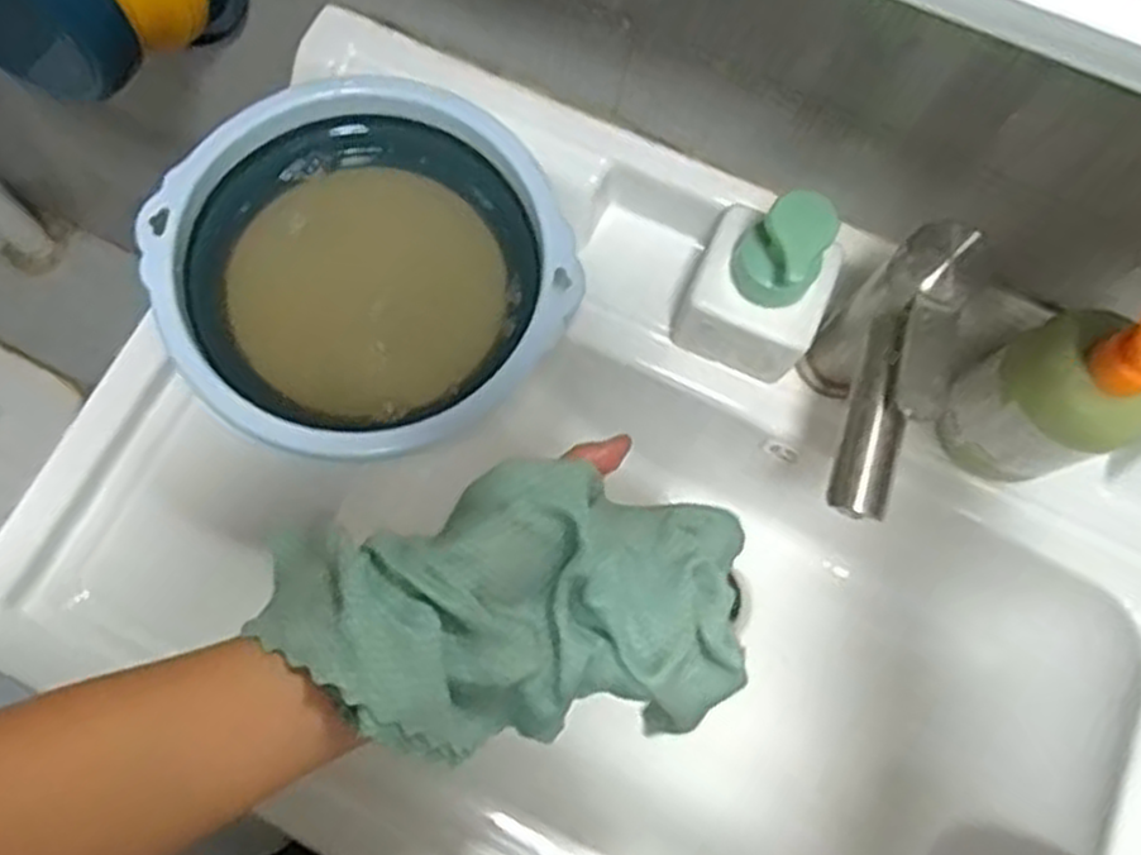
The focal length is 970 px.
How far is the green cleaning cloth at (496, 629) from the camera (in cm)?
42.3
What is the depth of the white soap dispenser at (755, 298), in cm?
56.5
